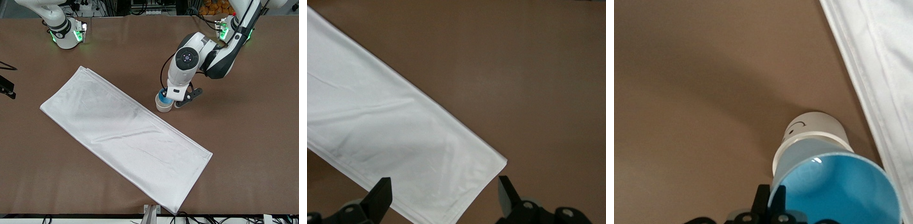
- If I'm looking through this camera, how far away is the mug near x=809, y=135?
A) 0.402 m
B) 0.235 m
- B
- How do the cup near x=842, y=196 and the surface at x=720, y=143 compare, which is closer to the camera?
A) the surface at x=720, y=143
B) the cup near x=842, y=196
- B
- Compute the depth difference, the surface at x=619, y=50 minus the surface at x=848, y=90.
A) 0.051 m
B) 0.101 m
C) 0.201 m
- A
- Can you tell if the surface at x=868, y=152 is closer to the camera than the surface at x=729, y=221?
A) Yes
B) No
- B
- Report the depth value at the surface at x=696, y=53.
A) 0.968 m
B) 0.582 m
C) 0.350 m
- C
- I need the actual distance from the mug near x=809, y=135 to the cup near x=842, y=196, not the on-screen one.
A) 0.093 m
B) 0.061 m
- B
